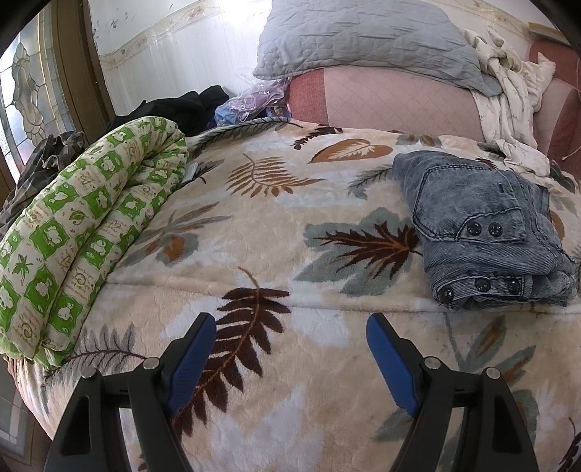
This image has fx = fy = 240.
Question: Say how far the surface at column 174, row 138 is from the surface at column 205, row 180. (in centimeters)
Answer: About 11 cm.

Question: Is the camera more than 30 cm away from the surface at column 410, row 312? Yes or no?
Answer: No.

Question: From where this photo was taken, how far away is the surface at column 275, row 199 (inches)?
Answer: About 13 in.

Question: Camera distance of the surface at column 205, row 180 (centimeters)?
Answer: About 40 cm.

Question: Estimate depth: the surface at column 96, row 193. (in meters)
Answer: About 0.22 m.

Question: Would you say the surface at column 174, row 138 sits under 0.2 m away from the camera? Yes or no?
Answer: No.

